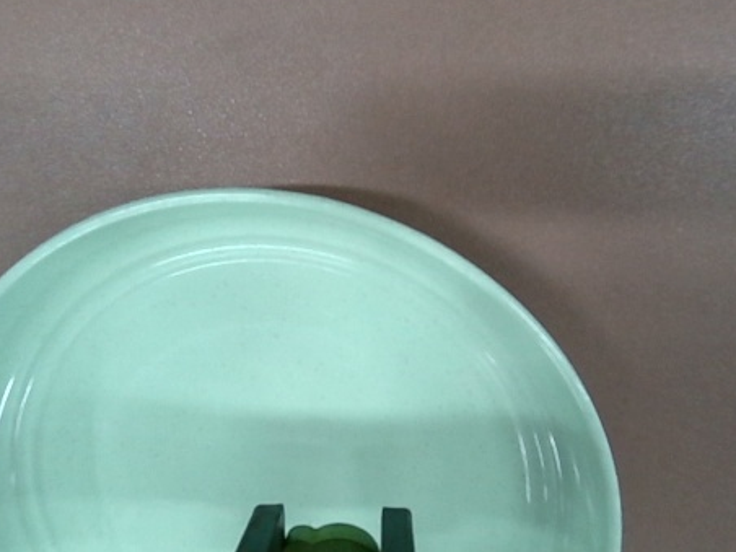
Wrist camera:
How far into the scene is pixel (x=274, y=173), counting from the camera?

Estimated at 17.9 cm.

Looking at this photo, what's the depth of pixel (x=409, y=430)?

I'd estimate 18.8 cm.

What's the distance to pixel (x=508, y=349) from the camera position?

It's about 16.7 cm away.

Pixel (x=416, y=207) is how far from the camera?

Pixel (x=416, y=207) sits about 17.8 cm away.

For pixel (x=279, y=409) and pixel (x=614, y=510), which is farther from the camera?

Pixel (x=279, y=409) sits farther back.

